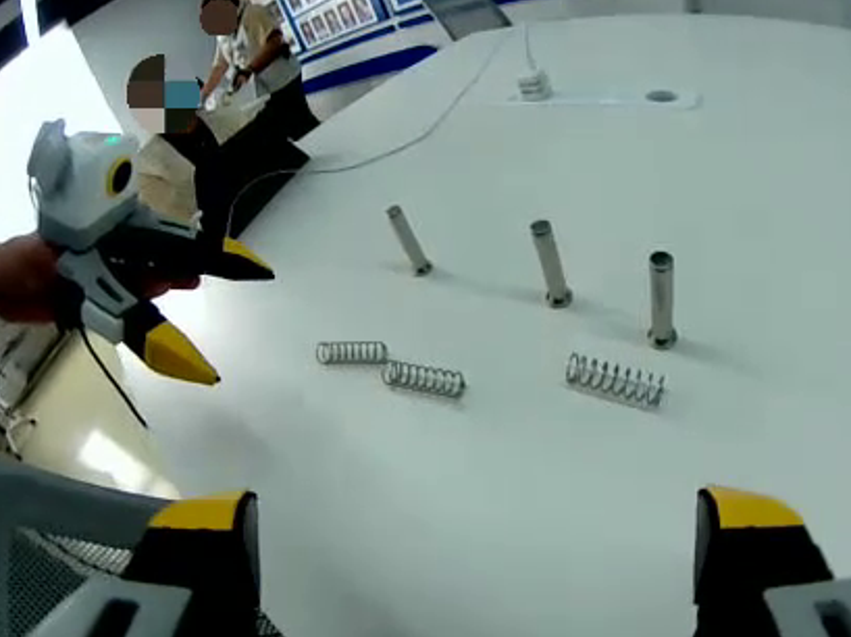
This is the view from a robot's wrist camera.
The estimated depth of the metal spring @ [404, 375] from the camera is 0.251 m.
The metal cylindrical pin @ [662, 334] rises 0.057 m from the work surface.
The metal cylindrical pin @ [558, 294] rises 0.056 m from the work surface.
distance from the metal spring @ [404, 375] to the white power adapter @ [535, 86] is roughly 0.424 m
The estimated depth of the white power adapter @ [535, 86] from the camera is 0.515 m.
